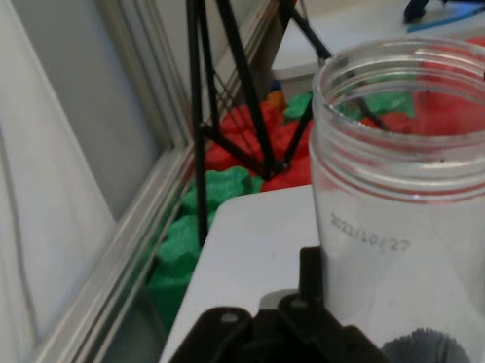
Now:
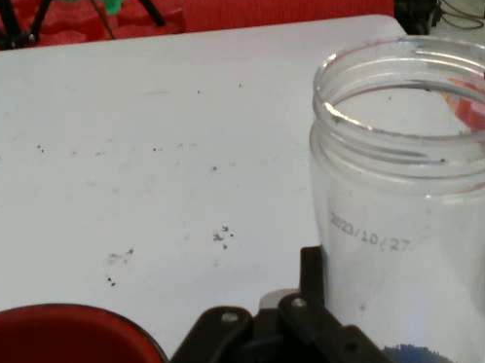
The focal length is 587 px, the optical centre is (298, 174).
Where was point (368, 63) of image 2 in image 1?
moved
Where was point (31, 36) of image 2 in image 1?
[285, 165]
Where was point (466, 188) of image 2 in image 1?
moved
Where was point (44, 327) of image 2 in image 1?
out of view
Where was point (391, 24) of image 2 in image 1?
out of view
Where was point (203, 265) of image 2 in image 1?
out of view
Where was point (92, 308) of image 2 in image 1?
out of view
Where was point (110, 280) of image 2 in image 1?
out of view
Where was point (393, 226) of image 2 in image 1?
moved
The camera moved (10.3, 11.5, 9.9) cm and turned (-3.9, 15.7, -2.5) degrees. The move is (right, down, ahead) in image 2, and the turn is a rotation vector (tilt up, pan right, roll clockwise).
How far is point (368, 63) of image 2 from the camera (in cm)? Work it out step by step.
Same point in image 1: it moved, so can't triangulate
Depth ≈ 16.4 cm
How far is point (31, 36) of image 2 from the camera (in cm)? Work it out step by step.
Same point in image 1: (285, 165)
Lens distortion: small
With the camera's turn undone = (285, 165) rotated by (3.9, -15.7, 2.5) degrees = (120, 119)
Disparity in x = 120 − 31 = 89 px
Pixels from centre = 120 − 298 = -178 px
Depth = (focal length × move right − pixels from centre × move ahead) ÷ disparity = (587 × 10.3 − (-178) × 9.9) ÷ 89 = (6046.1 − (-1762.2)) ÷ 89 = 7808.3 ÷ 89 = 87.7 cm
